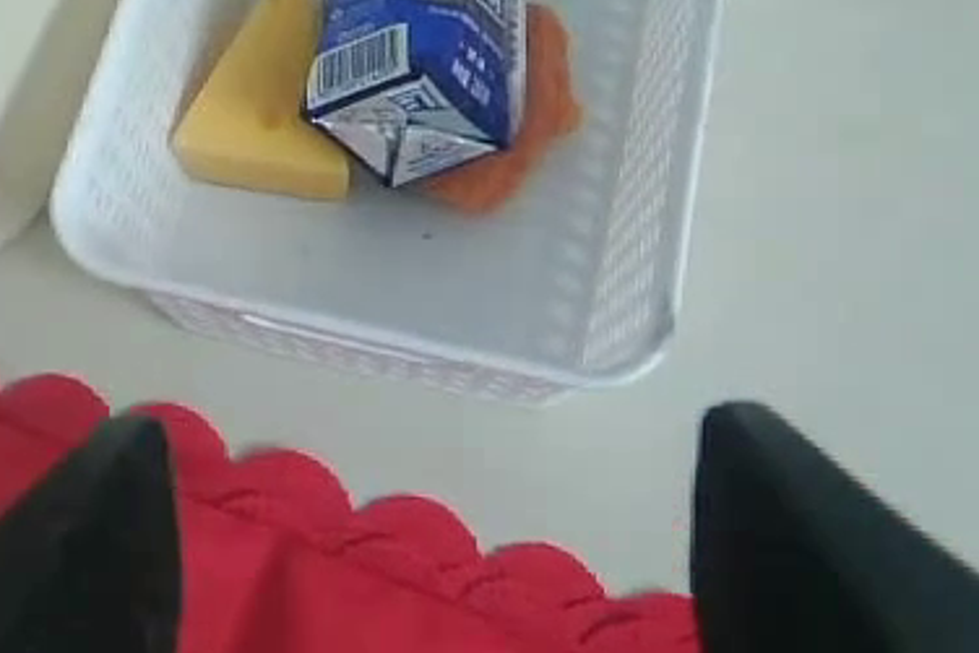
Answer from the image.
After a 5 inches push forward along its pointing axis, is the end effector still shy of the milk carton near (417, 3)?
a. Yes
b. No
a
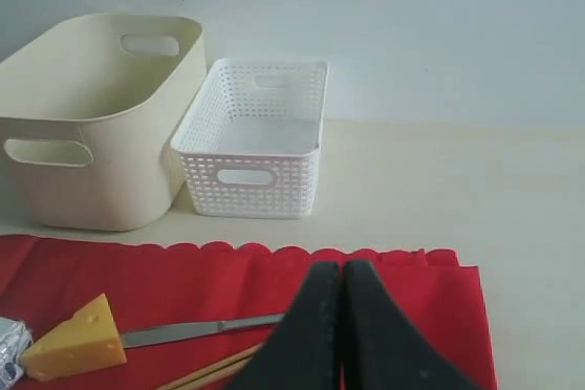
After a 7 inches push forward along its pointing axis, is the end effector still shy of the knife near (200, 330)?
a. No
b. Yes
b
